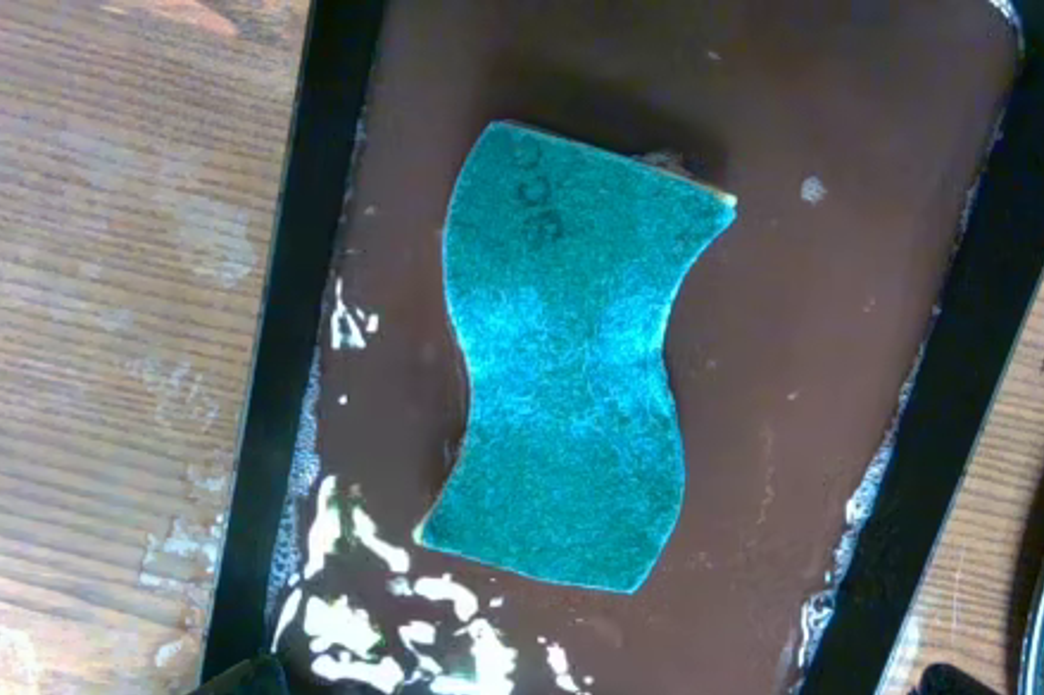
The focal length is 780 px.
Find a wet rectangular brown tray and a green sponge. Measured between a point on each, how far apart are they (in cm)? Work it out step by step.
Wet rectangular brown tray: pixel (286, 358), depth ≈ 20.5 cm
Green sponge: pixel (557, 358), depth ≈ 20.3 cm
Difference across the image ≈ 7.2 cm
Depth difference = 20.5 - 20.3 = 0.2 cm
Total distance = sqrt(difference across the image^2 + depth difference^2) = sqrt(7.2^2 + 0.2^2) = 7.2 cm
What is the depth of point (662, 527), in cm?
22.2
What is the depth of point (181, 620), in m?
0.25
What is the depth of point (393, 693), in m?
0.25
